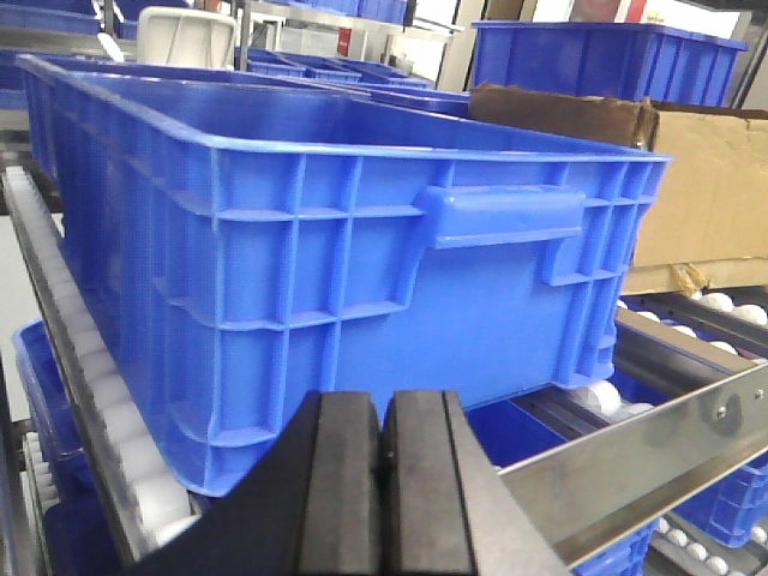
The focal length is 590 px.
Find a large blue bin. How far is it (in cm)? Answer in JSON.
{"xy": [361, 229], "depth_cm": 27.3}
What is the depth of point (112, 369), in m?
0.370
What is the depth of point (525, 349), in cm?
38.4
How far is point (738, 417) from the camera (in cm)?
45.0
